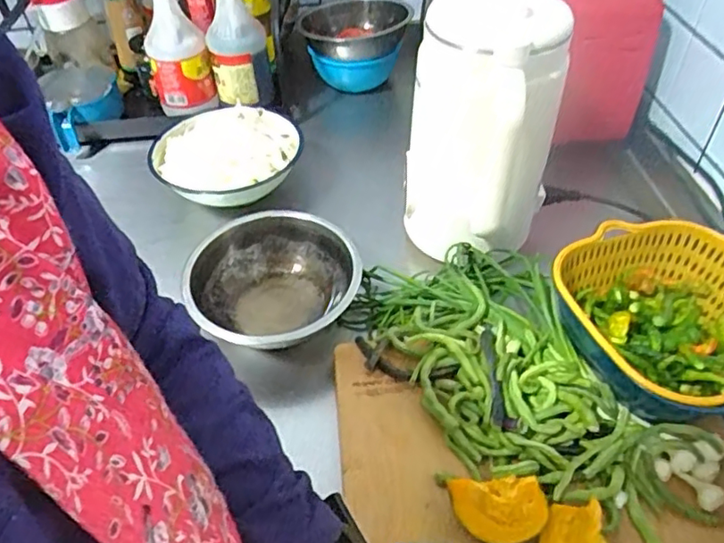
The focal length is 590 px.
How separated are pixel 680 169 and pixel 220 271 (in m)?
0.601

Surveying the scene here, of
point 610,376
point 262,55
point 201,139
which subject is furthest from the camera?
point 262,55

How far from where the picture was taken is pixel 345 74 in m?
0.971

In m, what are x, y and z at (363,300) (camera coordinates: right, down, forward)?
(0.002, 0.033, 0.668)

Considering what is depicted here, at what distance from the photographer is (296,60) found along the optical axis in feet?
3.267

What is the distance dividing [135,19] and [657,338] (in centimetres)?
90.6

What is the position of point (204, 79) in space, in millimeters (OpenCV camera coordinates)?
(-241, -292, 907)

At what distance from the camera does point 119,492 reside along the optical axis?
7.39 inches

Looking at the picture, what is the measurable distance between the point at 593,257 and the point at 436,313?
0.168 meters

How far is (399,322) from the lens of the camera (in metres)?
0.640

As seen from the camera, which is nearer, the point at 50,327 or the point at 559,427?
the point at 50,327

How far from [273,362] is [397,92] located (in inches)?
20.82

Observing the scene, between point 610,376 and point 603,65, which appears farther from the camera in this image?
point 603,65

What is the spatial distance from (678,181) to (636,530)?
0.492 metres

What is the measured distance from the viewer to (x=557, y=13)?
577 millimetres

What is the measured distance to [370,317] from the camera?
65.3 centimetres

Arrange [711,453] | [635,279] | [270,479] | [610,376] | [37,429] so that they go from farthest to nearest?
[635,279], [610,376], [711,453], [270,479], [37,429]

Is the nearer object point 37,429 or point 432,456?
point 37,429

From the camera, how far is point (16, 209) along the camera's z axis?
198 mm

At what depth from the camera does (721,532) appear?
0.464 metres

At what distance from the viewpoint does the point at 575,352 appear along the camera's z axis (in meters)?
0.554

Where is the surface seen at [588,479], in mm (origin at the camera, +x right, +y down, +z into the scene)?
(189, 173, 492)

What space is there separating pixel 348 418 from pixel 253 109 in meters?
0.484
